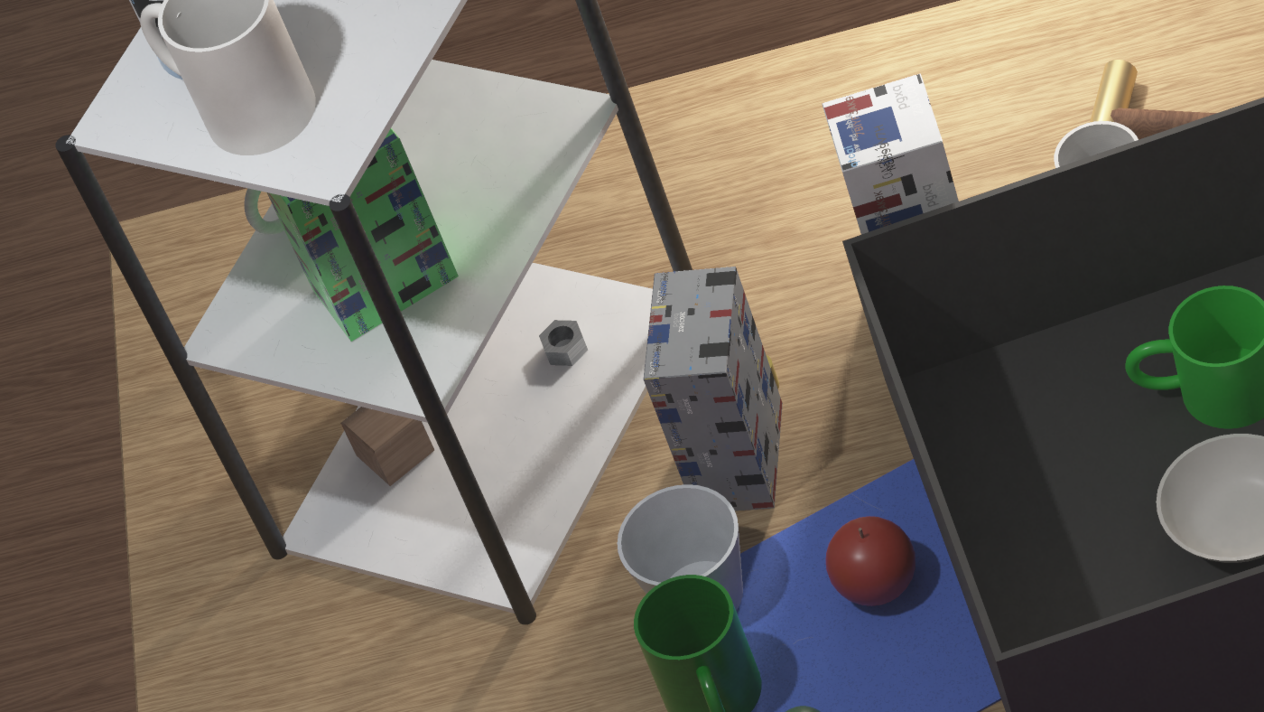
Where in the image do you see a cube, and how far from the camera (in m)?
(387, 442), 3.122 m

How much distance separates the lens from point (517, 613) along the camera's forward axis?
3038 millimetres

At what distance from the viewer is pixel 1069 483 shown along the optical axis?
9.860 feet

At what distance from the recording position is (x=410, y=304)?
293.5 cm

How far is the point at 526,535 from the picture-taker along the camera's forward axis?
309.2 cm

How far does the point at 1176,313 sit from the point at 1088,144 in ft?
0.587

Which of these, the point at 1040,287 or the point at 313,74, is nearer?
the point at 313,74

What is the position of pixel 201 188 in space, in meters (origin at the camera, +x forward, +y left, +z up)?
(4.599, 0.489, 0.190)

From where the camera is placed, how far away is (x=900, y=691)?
2928mm

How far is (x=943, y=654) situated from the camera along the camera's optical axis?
2939mm

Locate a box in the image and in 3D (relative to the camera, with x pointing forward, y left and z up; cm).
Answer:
(713, 386), at (294.5, -5.9, -2.2)

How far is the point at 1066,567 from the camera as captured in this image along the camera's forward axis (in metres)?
2.959

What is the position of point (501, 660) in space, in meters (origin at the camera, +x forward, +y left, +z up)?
(3.032, 0.098, -0.228)

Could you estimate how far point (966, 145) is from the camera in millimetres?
3238

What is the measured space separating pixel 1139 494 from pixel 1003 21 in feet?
1.651

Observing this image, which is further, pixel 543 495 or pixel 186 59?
pixel 543 495

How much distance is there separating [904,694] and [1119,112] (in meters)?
0.542

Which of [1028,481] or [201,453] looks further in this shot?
[201,453]

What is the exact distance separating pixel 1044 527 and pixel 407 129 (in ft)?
1.842
